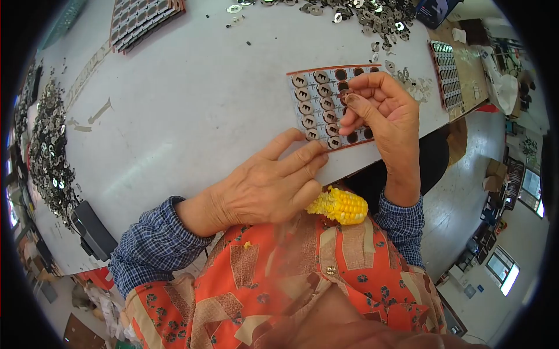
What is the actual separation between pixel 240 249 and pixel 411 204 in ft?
0.832

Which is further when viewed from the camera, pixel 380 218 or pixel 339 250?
pixel 380 218

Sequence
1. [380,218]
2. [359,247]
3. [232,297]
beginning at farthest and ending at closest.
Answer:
[380,218]
[359,247]
[232,297]

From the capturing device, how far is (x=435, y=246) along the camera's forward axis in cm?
163.6

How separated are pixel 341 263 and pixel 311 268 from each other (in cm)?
4.1

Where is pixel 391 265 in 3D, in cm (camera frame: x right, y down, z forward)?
(14.9, 12.2, 18.3)

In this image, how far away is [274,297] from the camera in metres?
0.156

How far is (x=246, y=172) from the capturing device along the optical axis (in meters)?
0.191

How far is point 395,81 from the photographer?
0.502 feet

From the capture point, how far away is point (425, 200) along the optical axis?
1253mm

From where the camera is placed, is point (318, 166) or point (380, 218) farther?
point (380, 218)

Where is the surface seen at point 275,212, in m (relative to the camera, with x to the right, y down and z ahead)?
(-0.005, 0.039, 0.182)

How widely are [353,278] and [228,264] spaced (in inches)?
6.04

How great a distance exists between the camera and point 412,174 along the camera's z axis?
0.176 m

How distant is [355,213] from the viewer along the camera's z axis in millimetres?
210

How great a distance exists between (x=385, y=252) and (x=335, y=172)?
0.458ft

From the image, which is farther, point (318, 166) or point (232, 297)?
point (318, 166)

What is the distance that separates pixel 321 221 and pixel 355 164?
102mm

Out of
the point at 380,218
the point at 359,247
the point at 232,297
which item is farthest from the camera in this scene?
the point at 380,218

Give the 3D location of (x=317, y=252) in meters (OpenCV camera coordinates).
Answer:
(0.048, 0.101, 0.212)

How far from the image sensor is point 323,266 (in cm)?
19.6

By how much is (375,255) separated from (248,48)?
315mm

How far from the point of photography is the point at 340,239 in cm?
22.7
